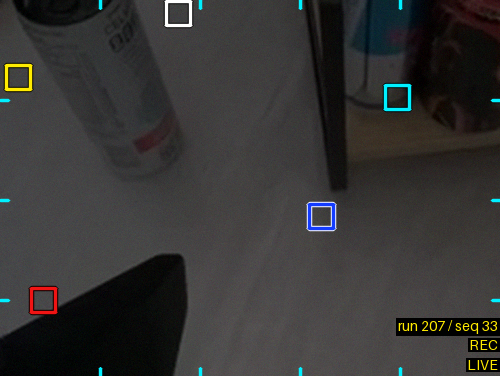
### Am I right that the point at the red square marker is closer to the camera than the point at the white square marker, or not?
yes

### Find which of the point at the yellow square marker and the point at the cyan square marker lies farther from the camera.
the point at the yellow square marker

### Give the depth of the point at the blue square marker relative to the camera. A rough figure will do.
45 cm

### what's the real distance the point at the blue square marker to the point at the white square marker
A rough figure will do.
21 cm

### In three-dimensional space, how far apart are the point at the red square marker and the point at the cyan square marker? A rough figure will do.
25 cm

